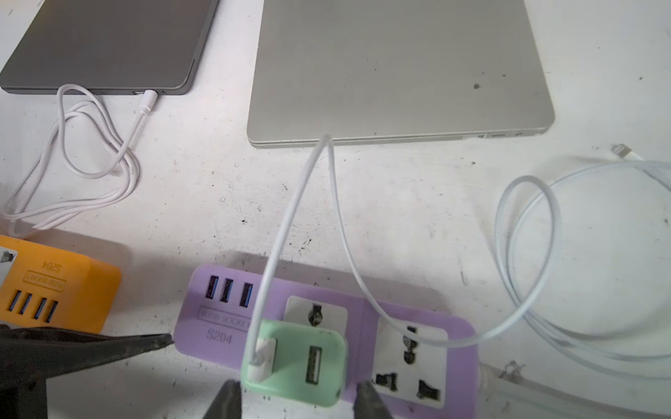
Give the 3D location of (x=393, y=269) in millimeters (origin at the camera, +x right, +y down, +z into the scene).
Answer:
(36, 36, 210)

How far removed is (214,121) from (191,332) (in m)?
0.166

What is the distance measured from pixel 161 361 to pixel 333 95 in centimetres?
21.6

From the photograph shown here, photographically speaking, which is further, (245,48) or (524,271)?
(245,48)

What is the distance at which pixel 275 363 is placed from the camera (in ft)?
0.397

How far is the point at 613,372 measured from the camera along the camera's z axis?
7.33 inches

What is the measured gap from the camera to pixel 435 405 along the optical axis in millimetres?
155

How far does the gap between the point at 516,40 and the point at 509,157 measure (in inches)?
3.46

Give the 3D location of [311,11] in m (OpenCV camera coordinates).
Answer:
(-0.023, -0.165, 0.285)

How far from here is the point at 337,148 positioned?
0.245 metres

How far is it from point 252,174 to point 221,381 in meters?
0.136

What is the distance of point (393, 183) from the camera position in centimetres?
23.2

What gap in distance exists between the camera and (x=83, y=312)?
0.176 metres

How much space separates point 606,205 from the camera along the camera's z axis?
22.2cm

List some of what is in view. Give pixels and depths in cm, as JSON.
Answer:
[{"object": "purple strip", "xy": [216, 336], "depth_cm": 16.7}, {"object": "tabletop", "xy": [425, 210], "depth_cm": 22.4}]

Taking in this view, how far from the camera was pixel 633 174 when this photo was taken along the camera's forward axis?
230mm

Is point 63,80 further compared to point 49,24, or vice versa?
point 49,24

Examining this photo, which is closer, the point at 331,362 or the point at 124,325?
the point at 331,362
